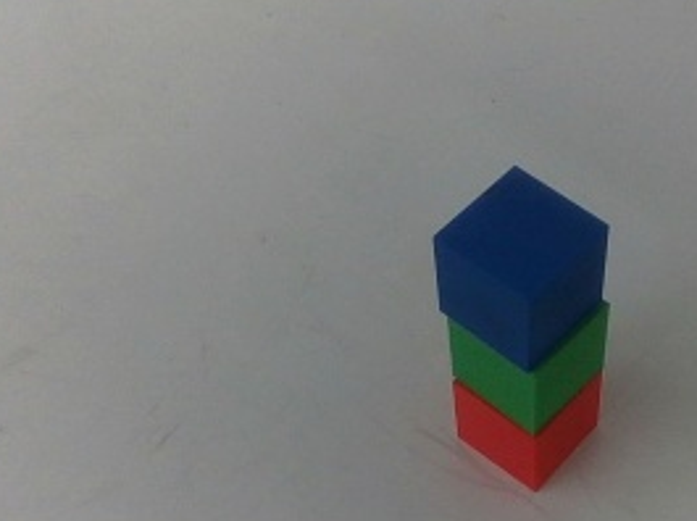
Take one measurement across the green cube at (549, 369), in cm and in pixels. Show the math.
Actual span ≈ 6.3 cm
Opposite edges: (458, 379), (602, 364)
Apparent span = √((602 − 458)² + (379 − 364)²) = 145 px
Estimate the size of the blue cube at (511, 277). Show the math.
Actual span ≈ 6.5 cm
Opposite edges: (472, 333), (566, 200)
Apparent span = √((566 − 472)² + (333 − 200)²) = 163 px
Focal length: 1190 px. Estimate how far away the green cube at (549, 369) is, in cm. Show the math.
Depth = focal length × actual span ÷ apparent span = 1190 × 6.3 ÷ 145 = 51.7 cm
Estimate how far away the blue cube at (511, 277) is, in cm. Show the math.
Depth = focal length × actual span ÷ apparent span = 1190 × 6.5 ÷ 163 = 47.5 cm
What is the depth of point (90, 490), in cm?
56.1
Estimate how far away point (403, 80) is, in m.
0.697
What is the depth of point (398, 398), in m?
0.582
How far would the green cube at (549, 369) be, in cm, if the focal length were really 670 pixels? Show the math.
Depth = focal length × actual span ÷ apparent span = 670 × 6.3 ÷ 145 = 29.1 cm
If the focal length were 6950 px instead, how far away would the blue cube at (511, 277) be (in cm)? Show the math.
Depth = focal length × actual span ÷ apparent span = 6950 × 6.5 ÷ 163 = 277.1 cm
